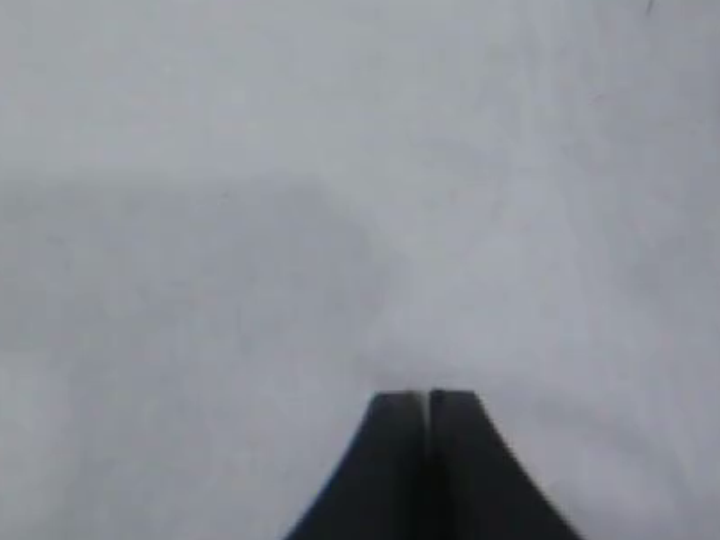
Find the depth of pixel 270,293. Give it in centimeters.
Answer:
17.2 cm
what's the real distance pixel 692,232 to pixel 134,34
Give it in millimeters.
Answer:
133 mm
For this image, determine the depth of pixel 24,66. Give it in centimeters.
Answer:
17.5 cm
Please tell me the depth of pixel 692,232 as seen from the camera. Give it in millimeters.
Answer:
203 mm
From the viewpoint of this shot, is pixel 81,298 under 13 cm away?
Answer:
no
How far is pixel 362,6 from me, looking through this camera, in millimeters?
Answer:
201 mm
